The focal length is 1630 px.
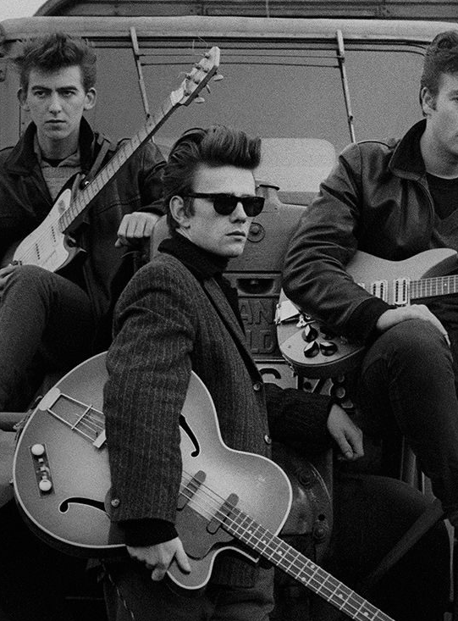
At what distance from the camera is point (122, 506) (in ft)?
11.0

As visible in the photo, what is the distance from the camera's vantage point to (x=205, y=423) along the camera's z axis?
140 inches

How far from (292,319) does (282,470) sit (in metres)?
0.69

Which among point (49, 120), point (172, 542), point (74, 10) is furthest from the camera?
point (74, 10)

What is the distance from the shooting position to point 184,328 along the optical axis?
3.53 meters

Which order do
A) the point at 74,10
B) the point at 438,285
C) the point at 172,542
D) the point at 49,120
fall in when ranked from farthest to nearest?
the point at 74,10 > the point at 49,120 > the point at 438,285 > the point at 172,542

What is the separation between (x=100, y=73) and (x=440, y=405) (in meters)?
2.77

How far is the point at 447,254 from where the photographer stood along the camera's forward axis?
162 inches

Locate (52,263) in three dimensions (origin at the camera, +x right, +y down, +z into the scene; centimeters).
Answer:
(-50, -13, 462)

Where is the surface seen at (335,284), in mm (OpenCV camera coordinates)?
(258, -63, 3960)

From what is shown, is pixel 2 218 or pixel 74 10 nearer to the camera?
pixel 2 218

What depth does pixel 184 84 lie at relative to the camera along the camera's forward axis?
4414mm

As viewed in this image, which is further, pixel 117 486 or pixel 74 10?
pixel 74 10

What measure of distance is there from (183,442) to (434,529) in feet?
3.58

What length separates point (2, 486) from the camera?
3797mm

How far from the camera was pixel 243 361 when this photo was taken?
3699 mm

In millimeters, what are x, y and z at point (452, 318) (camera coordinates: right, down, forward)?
(580, 22, 4248)

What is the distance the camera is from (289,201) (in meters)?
5.24

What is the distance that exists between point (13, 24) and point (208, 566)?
352 centimetres

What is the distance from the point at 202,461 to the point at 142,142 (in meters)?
1.30

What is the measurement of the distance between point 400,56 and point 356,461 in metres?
2.42

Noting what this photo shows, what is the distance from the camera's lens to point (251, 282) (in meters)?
4.76

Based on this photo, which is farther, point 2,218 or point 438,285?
point 2,218
